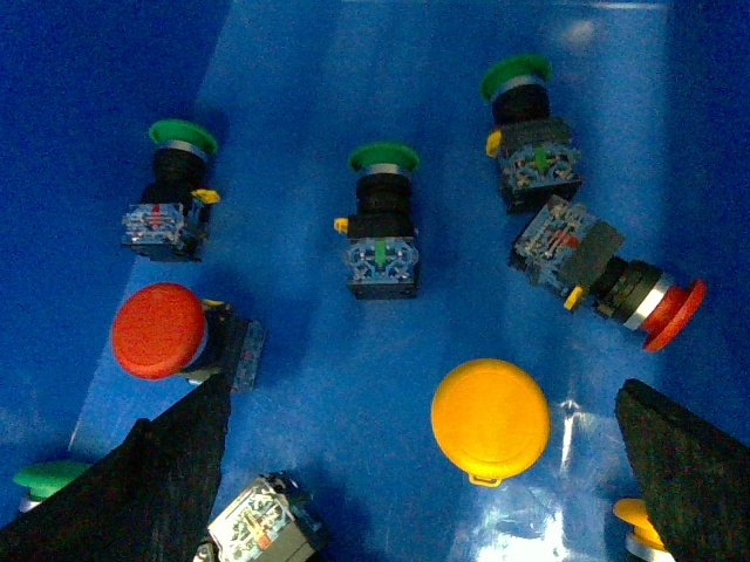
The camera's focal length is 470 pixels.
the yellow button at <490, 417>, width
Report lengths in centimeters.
Probably around 3.6 centimeters.
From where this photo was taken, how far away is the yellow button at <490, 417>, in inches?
About 5.6 inches from the camera.
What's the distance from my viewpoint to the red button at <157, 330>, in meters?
It's about 0.173 meters away.
